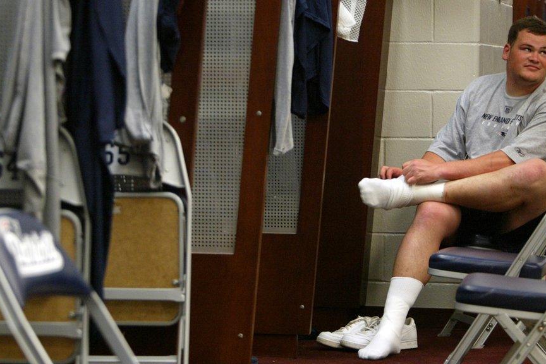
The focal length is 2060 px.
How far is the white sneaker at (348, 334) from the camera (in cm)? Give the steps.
Opposite edges: (318, 343), (379, 317)
Actual span parallel to the image plane ~ 25.2 cm
Span in the image = sqrt((379 - 318)**2 + (343 - 317)**2) = 66 px
Depth = focal length * actual span / span in the image = 2060 * 25.2 / 66 = 786.5 cm
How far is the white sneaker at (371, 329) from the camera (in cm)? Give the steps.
Opposite edges: (342, 336), (417, 336)
Actual span parallel to the image plane ~ 27.9 cm
Span in the image = 417 - 342 = 75 px
Depth = focal length * actual span / span in the image = 2060 * 27.9 / 75 = 766.3 cm
